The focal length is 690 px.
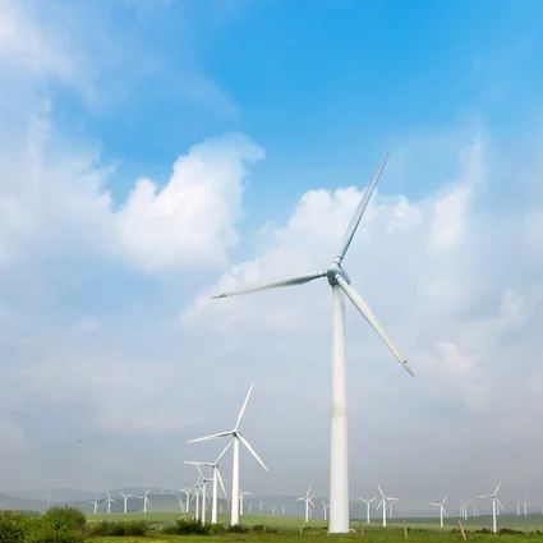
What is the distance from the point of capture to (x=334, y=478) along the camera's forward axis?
223ft

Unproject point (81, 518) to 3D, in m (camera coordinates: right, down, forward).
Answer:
(-16.28, 21.11, 60.80)

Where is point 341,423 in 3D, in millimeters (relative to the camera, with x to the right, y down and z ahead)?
(6912, 14910, 68642)

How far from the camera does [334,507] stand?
6871cm

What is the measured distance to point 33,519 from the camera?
4981 cm

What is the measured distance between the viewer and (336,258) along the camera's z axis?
3106 inches

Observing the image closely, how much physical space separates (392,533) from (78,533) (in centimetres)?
4512

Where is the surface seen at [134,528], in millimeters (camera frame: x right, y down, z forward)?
(-14508, 27289, 75468)

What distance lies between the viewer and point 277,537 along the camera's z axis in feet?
223

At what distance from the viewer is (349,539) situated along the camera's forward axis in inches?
2319

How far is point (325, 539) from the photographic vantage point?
195 ft

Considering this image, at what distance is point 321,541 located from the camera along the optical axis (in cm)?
5676

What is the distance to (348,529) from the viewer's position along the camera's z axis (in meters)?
71.7
